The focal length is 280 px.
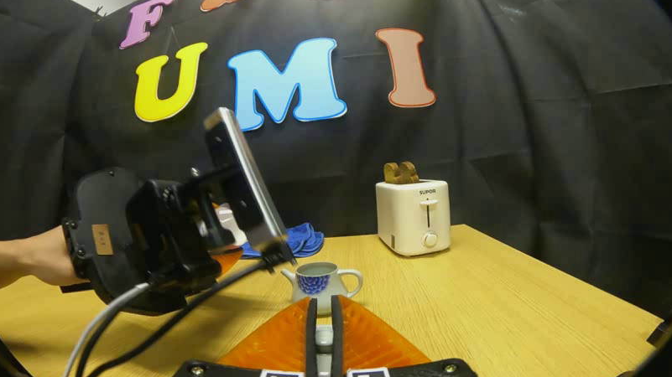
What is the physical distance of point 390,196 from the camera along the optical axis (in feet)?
1.861

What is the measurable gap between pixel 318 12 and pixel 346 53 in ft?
0.782

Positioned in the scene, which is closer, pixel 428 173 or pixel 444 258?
pixel 444 258

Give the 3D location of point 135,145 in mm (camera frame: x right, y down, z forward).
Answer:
(-693, -168, 730)

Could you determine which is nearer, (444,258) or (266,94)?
(444,258)

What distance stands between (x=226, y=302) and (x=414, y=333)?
27.9 centimetres

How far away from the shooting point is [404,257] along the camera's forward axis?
0.526 m

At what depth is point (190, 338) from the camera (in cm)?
24.3

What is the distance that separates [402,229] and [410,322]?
10.51 inches

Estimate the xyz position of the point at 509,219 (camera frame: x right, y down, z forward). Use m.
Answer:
(0.505, 0.102, 0.657)

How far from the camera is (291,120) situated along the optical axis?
2.417 ft

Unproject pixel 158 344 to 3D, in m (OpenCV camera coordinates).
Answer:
(-0.207, 0.215, 0.215)

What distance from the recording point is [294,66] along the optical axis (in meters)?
0.733

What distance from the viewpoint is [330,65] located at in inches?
28.89

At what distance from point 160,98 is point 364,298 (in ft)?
2.977

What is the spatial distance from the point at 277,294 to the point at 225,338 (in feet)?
0.464

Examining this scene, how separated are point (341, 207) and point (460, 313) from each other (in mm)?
517

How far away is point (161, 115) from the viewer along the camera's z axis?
2.370ft

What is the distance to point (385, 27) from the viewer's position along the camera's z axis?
736mm

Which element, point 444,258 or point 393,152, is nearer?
point 444,258

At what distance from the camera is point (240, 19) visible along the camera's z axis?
74.4 cm
